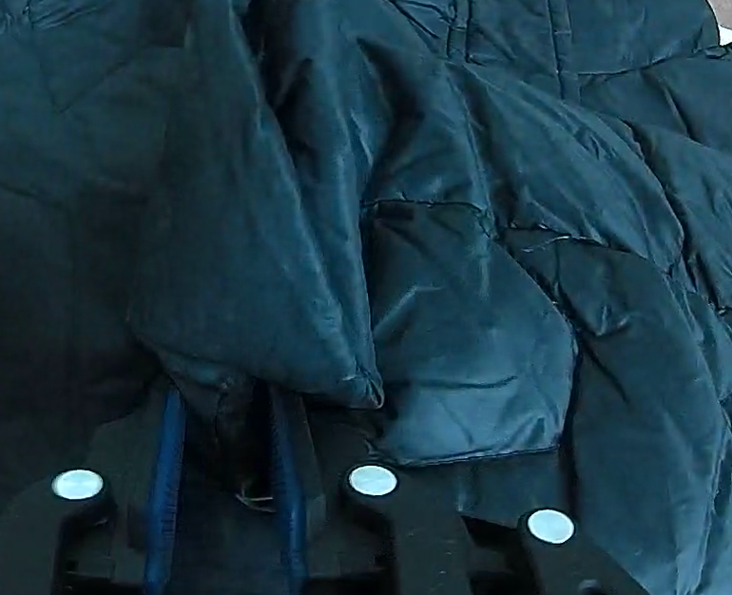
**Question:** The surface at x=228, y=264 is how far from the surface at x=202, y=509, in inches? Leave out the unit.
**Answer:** 1.8

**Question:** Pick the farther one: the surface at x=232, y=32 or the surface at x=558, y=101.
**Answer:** surface at x=558, y=101

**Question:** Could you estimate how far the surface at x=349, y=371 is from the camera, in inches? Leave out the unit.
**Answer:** 3.7

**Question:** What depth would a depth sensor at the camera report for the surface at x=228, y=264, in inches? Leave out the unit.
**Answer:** 3.8

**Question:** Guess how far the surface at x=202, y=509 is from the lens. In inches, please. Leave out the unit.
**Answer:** 3.9

